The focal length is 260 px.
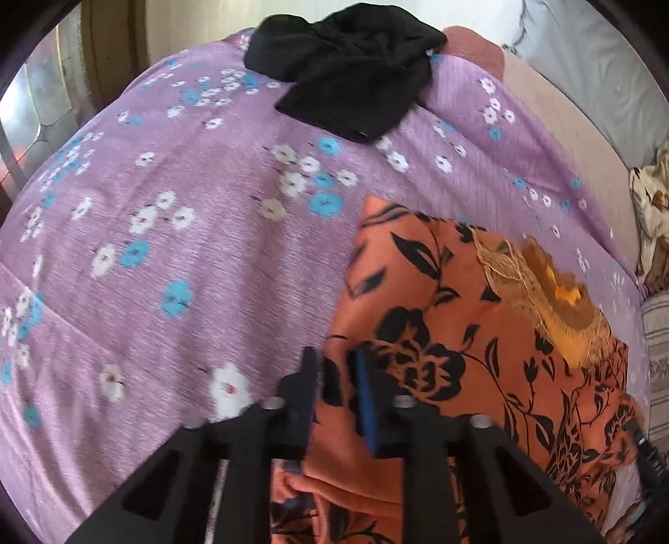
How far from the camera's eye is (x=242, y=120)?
19.1 cm

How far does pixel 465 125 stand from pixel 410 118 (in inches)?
4.45

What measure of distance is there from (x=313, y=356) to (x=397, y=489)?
7.0 cm

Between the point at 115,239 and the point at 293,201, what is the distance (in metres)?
0.12

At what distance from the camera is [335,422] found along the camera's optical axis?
0.301ft

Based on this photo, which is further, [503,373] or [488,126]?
[488,126]

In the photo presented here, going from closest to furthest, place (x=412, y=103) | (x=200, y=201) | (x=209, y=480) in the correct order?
(x=209, y=480)
(x=200, y=201)
(x=412, y=103)

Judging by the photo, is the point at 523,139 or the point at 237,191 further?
the point at 523,139

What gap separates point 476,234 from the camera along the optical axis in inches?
6.74

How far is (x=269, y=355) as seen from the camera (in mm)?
109

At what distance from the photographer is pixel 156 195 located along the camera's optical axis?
5.46 inches

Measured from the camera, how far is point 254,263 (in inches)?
5.04

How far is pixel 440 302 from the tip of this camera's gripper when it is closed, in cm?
6.5

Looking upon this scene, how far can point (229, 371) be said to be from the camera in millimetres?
102

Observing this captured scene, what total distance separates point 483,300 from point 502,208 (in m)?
0.13

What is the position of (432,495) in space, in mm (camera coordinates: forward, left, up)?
(40, -22, -47)

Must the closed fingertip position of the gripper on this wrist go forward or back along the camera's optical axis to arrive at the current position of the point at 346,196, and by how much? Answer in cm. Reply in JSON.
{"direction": "forward", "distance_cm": 3.5}

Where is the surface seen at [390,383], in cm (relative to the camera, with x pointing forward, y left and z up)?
(8.6, -2.1, -3.4)

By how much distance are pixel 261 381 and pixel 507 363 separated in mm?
139

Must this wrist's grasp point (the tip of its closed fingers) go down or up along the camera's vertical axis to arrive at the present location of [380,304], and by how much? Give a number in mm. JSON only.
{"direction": "up", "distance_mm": 27}

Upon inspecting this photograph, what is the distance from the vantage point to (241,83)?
224 millimetres

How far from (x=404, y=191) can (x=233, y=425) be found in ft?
0.60

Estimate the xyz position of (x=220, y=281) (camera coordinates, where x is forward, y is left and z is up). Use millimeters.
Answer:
(120, 56, 3)

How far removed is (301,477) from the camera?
8.1 cm

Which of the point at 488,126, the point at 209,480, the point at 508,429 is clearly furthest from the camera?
the point at 488,126

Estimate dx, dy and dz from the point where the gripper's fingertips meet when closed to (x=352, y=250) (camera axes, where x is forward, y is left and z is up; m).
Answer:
(0.013, -0.011, 0.056)

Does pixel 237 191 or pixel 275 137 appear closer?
pixel 237 191
